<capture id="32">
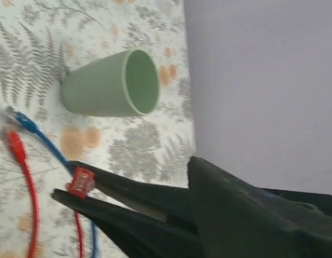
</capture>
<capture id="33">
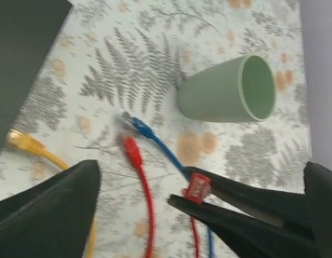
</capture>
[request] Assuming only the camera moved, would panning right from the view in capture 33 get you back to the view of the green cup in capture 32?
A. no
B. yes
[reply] B. yes
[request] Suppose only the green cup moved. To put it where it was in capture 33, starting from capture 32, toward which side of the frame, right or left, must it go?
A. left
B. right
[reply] B. right
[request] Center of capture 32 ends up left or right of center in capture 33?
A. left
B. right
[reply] B. right
